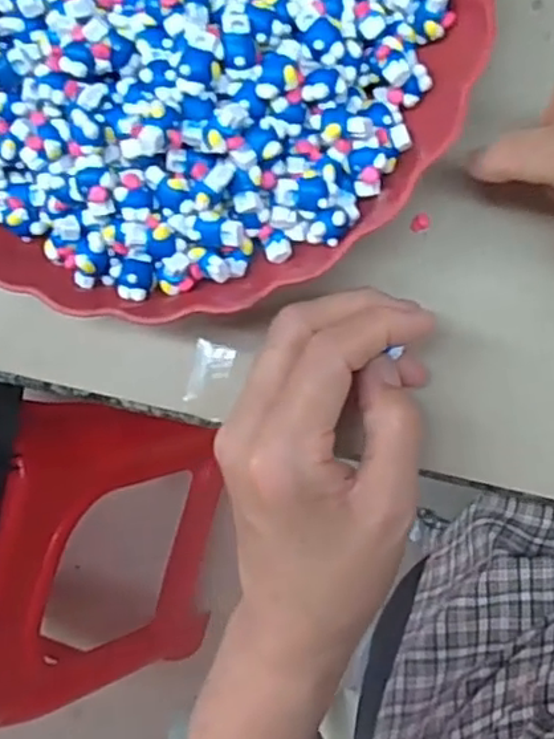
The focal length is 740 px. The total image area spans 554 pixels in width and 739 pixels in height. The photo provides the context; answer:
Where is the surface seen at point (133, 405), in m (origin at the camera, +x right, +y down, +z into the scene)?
(-0.061, 0.016, 0.330)

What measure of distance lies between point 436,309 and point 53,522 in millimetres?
482

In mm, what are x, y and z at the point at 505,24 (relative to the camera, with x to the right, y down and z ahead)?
(95, -141, 300)

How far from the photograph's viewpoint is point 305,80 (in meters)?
0.277

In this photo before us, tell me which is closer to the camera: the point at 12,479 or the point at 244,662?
the point at 244,662

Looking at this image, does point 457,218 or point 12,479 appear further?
point 12,479

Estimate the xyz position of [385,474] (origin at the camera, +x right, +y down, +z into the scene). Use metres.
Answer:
(0.037, 0.036, 0.251)

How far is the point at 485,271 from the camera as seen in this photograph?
29.5 cm

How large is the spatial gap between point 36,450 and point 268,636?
41.8 centimetres

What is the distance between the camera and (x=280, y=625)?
10.44 inches

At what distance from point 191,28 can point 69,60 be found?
0.168ft

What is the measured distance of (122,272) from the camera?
0.301 m

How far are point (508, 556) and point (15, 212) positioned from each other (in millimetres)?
295

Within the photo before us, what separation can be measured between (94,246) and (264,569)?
5.52 inches

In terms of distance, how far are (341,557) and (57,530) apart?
494 millimetres

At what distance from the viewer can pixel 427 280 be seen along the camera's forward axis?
303 millimetres

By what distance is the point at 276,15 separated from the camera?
284 mm

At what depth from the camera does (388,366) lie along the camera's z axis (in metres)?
0.270

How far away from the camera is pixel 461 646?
397mm

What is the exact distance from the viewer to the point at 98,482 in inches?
27.85
